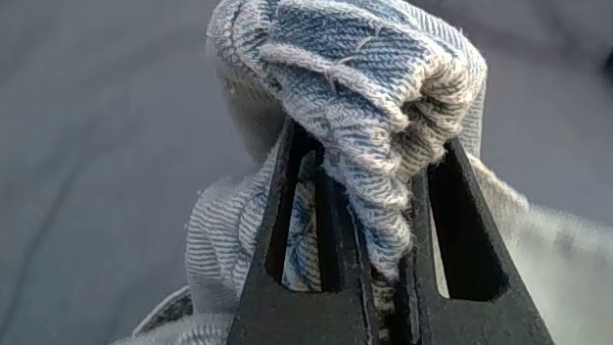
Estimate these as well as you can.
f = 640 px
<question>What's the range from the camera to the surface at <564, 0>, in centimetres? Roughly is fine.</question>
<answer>80 centimetres</answer>
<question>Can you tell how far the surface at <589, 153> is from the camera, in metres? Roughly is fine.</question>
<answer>0.78 metres</answer>
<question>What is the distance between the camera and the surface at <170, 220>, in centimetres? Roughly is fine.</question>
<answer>50 centimetres</answer>
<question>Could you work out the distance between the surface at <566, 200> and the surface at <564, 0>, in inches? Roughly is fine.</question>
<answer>11 inches</answer>
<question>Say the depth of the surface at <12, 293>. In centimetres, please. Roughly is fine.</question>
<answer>44 centimetres</answer>
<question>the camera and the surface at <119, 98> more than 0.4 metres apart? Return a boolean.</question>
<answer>true</answer>
